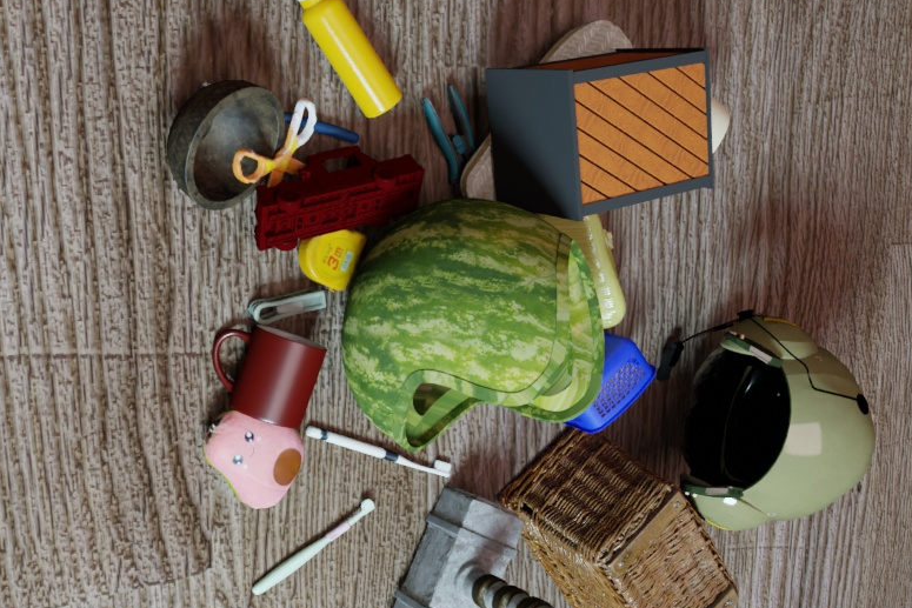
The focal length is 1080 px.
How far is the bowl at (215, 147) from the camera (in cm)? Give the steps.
Endpoints: (224, 80), (224, 208)
Physical size ≈ 11.6 cm
Size in the image = 208 − 80 = 128 px
Depth = focal length × physical size / size in the image = 1080 × 11.6 / 128 = 97.9 cm
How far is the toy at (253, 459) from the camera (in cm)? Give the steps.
Endpoints: (206, 440), (296, 477)
Physical size ≈ 9.7 cm
Size in the image = √((296 − 206)² + (477 − 440)²) = 97 px
Depth = focal length × physical size / size in the image = 1080 × 9.7 / 97 = 108.0 cm
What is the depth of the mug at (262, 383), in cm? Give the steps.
Endpoints: (212, 348), (316, 383)
Physical size ≈ 10.7 cm
Size in the image = √((316 − 212)² + (383 − 348)²) = 110 px
Depth = focal length × physical size / size in the image = 1080 × 10.7 / 110 = 105.1 cm
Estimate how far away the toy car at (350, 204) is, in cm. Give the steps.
Endpoints: (254, 214), (423, 169)
Physical size ≈ 16.8 cm
Size in the image = √((423 − 254)² + (214 − 169)²) = 175 px
Depth = focal length × physical size / size in the image = 1080 × 16.8 / 175 = 103.7 cm
